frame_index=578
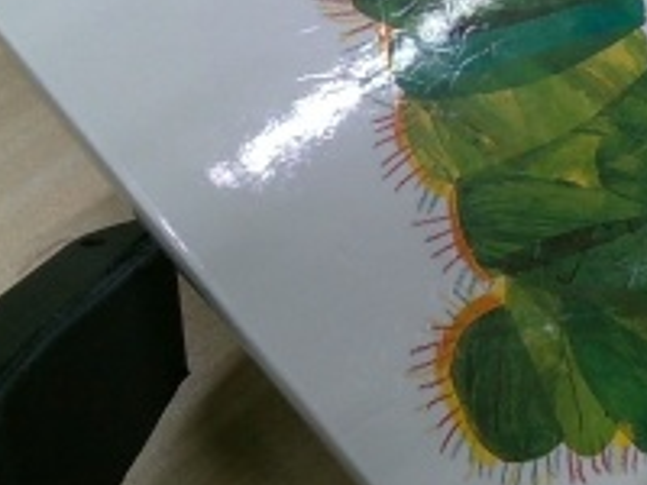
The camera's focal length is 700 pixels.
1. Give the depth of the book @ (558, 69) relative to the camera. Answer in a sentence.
The z-distance from the camera to the book @ (558, 69) is 8.0 cm.
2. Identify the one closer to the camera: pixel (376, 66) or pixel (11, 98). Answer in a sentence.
Of pixel (376, 66) and pixel (11, 98), the shallower in depth is pixel (376, 66).
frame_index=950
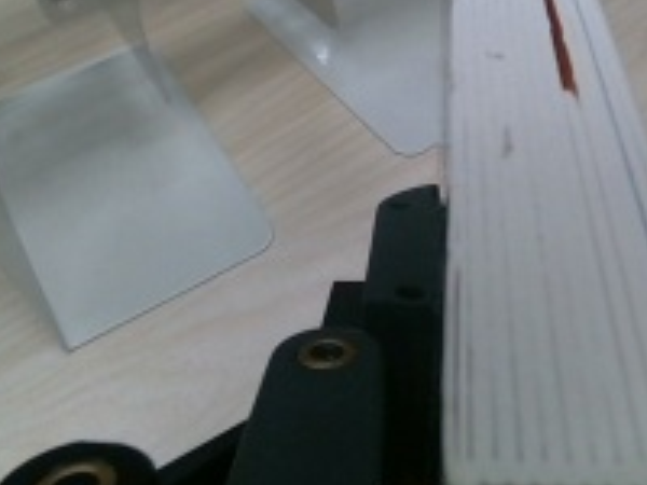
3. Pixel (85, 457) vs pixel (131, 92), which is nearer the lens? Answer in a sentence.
When pixel (85, 457) and pixel (131, 92) are compared by distance to the camera, the closer is pixel (85, 457).
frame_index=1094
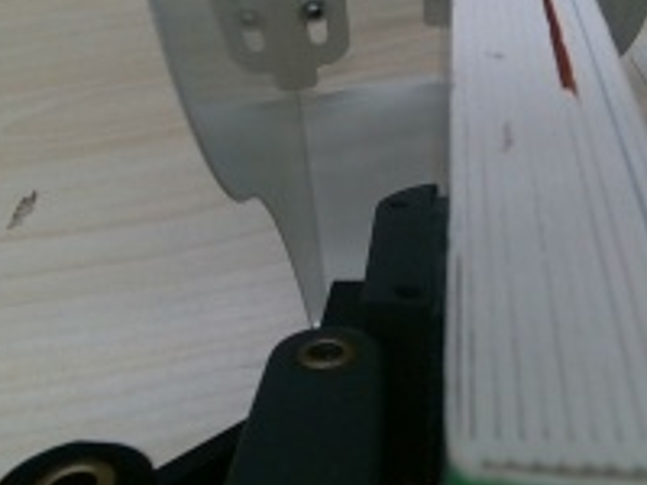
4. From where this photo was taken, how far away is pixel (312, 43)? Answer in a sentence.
In this image, the depth of pixel (312, 43) is roughly 25.5 cm.
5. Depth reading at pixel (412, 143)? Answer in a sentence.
The estimated depth of pixel (412, 143) from the camera is 25.3 cm.
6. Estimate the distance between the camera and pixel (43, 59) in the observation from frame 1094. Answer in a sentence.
Pixel (43, 59) in the observation from frame 1094 sits 29.8 cm from the camera.
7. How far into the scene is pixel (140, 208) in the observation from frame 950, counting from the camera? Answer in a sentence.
Looking through the camera, pixel (140, 208) in the observation from frame 950 is about 29.5 cm away.
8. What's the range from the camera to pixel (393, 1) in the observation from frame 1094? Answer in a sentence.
The estimated depth of pixel (393, 1) in the observation from frame 1094 from the camera is 29.8 cm.
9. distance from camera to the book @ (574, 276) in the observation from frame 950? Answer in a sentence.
The book @ (574, 276) in the observation from frame 950 has a depth from the camera of 6.0 cm.
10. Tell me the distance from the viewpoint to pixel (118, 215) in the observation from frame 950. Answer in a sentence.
From the lens, pixel (118, 215) in the observation from frame 950 is about 29.4 cm away.
